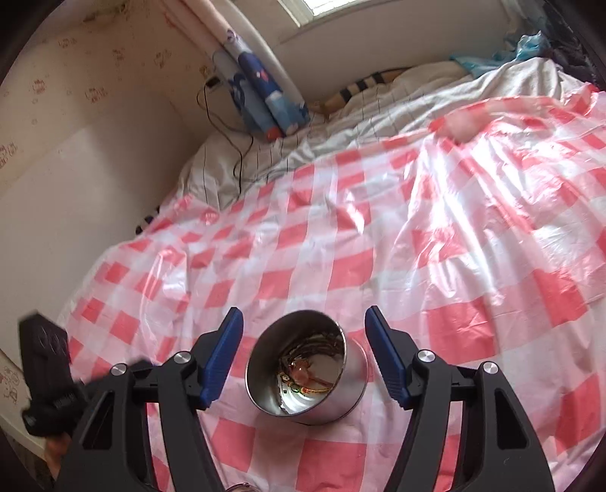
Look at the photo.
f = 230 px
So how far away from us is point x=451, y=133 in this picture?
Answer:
34.3 cm
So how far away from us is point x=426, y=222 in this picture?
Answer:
25.2 cm
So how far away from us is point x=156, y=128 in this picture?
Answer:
83.2 cm
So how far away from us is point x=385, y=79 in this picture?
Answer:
67.7 cm
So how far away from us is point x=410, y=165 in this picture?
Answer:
34.6 cm
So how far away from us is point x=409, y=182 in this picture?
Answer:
31.7 cm
